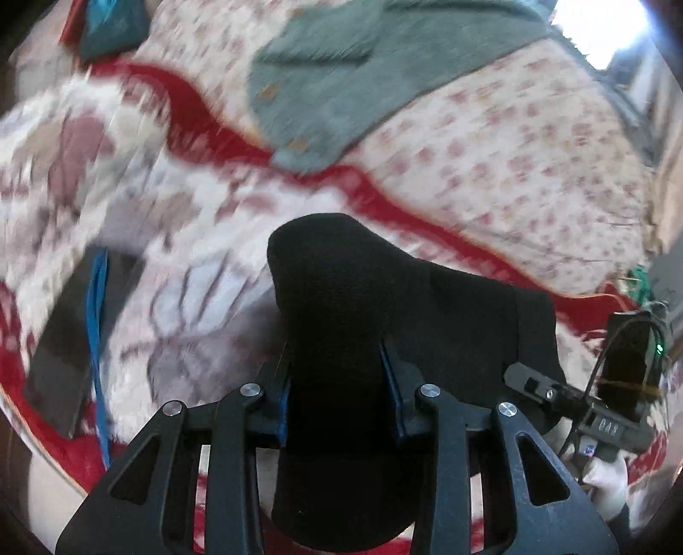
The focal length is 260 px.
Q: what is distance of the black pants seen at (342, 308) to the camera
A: roughly 4.0 inches
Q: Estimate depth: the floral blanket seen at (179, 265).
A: roughly 7.2 inches
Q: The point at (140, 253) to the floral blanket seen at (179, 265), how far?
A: roughly 1.6 inches
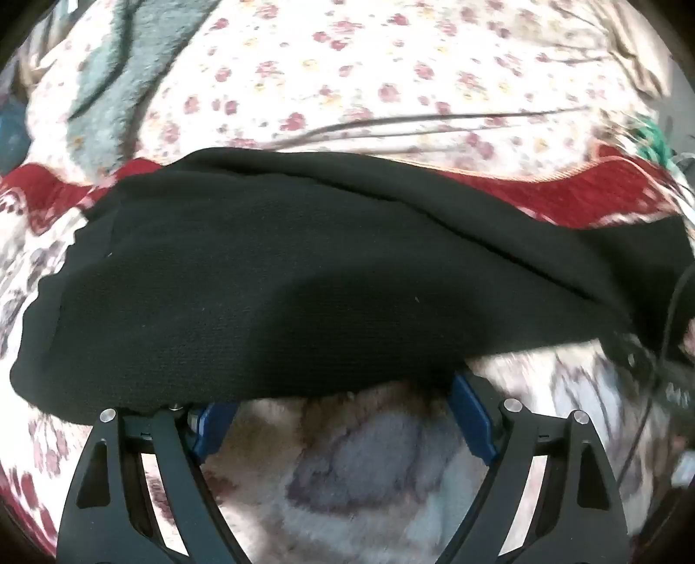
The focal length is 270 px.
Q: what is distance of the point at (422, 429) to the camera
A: roughly 3.5 inches
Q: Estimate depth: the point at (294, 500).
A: roughly 2.8 inches
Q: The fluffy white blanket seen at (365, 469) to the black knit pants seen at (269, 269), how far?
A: roughly 3.6 inches
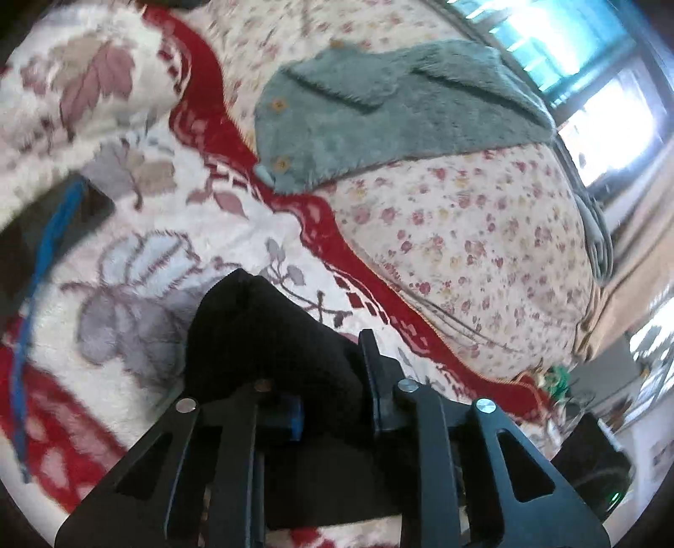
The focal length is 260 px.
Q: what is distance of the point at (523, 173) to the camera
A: roughly 17.3 inches
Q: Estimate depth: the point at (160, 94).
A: roughly 9.2 inches
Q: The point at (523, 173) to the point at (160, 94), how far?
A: roughly 27.7 inches
